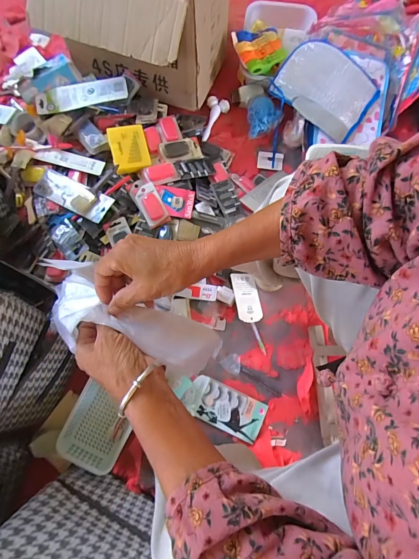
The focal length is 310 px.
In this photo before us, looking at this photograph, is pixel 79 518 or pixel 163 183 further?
pixel 163 183

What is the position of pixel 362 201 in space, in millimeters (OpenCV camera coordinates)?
(140, -71, 281)

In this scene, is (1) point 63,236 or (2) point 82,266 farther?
(1) point 63,236

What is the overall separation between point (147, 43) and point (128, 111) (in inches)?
6.84

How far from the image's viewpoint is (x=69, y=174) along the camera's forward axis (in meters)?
0.78

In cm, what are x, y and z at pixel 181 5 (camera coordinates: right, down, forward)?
(-5.8, -55.7, 62.5)

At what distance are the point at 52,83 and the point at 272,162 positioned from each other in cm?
61.6

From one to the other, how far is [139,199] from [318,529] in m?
0.69

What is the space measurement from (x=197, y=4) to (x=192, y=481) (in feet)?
2.74

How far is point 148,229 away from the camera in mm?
751

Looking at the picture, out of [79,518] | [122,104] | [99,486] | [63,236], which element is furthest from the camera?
[122,104]

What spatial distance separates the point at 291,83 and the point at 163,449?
914 millimetres

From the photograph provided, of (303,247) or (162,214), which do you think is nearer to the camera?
(303,247)

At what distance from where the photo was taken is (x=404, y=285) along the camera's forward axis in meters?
0.27

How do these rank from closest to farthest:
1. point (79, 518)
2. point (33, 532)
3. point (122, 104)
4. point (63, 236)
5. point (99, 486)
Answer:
point (33, 532) < point (79, 518) < point (99, 486) < point (63, 236) < point (122, 104)

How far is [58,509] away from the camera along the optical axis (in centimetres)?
46.4

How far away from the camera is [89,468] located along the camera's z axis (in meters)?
0.64

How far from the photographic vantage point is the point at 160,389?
0.30 meters

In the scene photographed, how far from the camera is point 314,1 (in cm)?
102.6

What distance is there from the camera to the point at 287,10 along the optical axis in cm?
93.8

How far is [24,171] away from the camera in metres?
0.78

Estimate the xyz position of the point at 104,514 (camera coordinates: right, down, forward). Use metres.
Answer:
(-0.173, 0.389, 0.509)

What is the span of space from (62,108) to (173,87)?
0.30 metres
